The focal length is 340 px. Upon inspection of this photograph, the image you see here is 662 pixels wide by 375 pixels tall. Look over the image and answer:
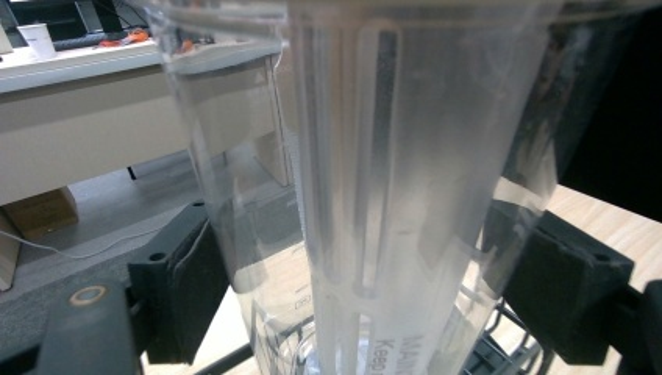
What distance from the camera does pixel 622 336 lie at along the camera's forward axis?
0.209ft

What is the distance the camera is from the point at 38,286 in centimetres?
127.4

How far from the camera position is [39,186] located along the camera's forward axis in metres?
1.221

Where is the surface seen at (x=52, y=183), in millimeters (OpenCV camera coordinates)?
(-1027, -16, 1238)

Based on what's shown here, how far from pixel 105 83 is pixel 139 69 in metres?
0.124

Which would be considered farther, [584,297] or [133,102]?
[133,102]

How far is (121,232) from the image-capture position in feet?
4.993

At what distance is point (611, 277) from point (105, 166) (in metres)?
1.553

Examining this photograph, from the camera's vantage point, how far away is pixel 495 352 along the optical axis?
24.6cm

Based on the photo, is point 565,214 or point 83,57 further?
point 83,57

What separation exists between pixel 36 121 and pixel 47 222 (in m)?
0.647

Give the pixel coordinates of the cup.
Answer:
(391, 180)

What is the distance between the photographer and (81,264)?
135.6 centimetres

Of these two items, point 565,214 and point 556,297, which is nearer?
point 556,297

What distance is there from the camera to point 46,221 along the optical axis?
1.536 metres

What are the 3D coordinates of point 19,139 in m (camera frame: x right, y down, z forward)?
(-1.044, -0.161, 1.127)

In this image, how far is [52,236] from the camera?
1523mm

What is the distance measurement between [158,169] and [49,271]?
0.805 m
